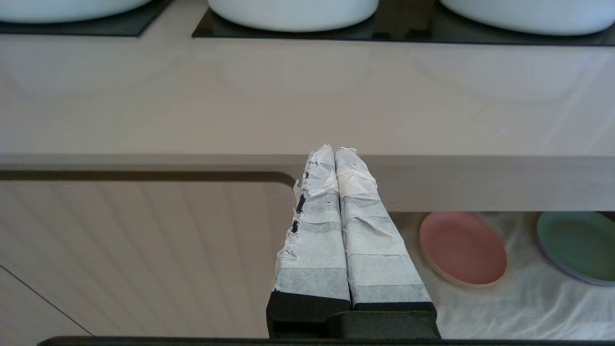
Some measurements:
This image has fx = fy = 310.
> Which has the larger depth value, the spot at (x=45, y=160) or the spot at (x=405, y=100)?
The spot at (x=405, y=100)
> camera to the spot at (x=578, y=46) distance pls
51 centimeters
> which one closer to camera, the spot at (x=278, y=236) or the spot at (x=160, y=183)?
The spot at (x=160, y=183)
> If I'm looking through this camera, how far away is the spot at (x=552, y=201)?
37 centimeters
> Camera distance of the spot at (x=147, y=25)?
51 centimeters
> I want to know how far the spot at (x=278, y=236) is from the spot at (x=552, y=201).
33 centimeters
